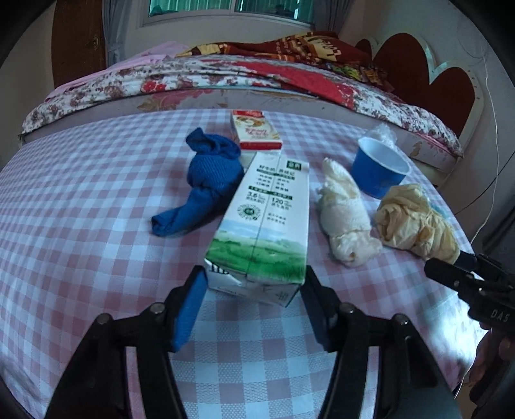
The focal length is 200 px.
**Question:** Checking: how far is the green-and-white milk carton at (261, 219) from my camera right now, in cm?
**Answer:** 12.4 centimetres

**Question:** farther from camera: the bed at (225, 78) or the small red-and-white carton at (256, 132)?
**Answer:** the bed

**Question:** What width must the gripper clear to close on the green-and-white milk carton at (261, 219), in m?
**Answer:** 0.054 metres

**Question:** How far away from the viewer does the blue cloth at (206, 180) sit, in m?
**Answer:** 0.155 metres

